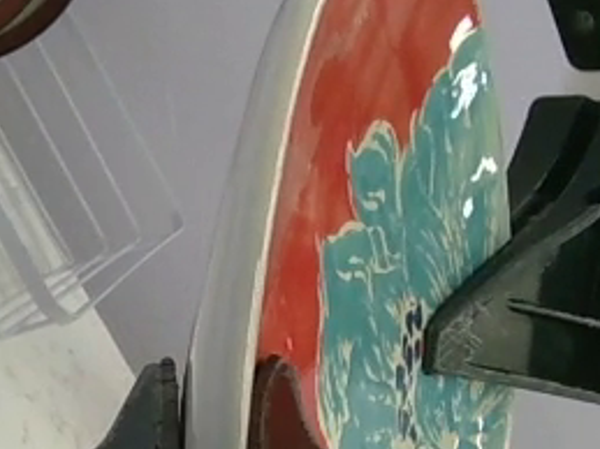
Say the depth of the spot at pixel [49, 142]. Tell me briefly. Answer: 82.0cm from the camera.
Say the depth of the spot at pixel [45, 329]. Tell me briefly. Answer: 67.7cm from the camera.
Say the depth of the spot at pixel [450, 350]. Tell me briefly. Answer: 25.5cm from the camera.
